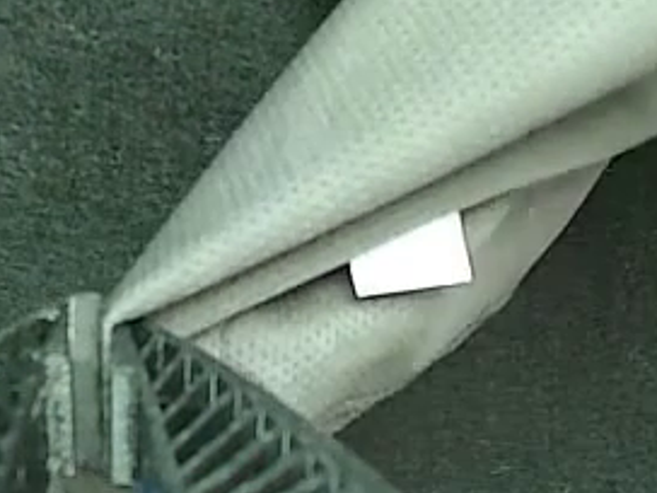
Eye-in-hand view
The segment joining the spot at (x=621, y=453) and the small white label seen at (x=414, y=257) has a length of eighty-two millimetres.
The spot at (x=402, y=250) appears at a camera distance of one hundred fifty-six millimetres.
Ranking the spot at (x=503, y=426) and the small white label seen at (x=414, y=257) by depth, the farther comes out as the spot at (x=503, y=426).
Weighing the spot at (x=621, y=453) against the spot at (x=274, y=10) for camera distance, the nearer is the spot at (x=274, y=10).
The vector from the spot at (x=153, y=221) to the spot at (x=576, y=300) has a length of seventy-eight millimetres.
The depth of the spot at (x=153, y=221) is one hundred ninety-seven millimetres.
